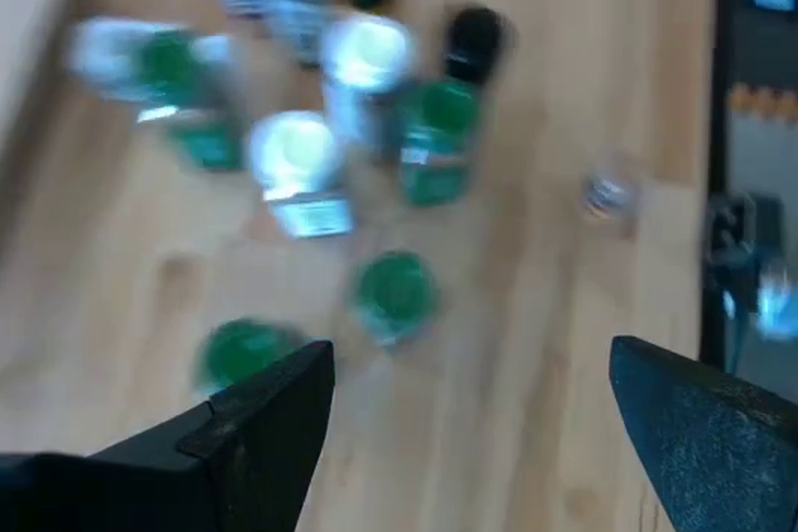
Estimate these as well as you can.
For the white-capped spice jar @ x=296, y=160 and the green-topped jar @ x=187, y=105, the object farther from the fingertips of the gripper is the green-topped jar.
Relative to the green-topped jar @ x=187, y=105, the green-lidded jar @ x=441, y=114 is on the right in the image.
